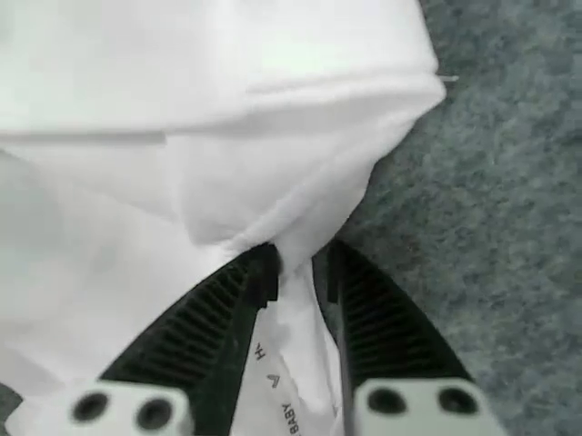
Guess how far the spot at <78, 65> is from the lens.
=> 10.4 cm from the camera.
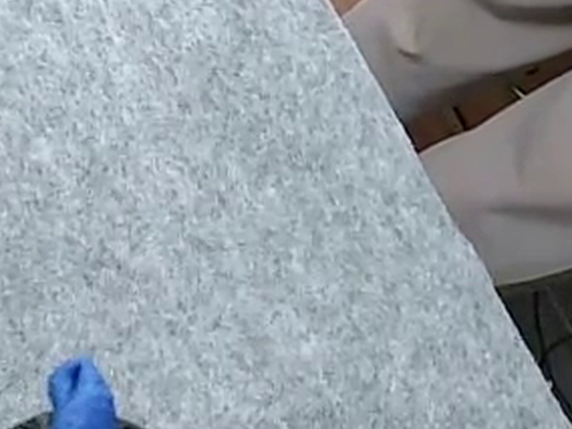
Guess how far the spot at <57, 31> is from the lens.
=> 26.6 cm from the camera.
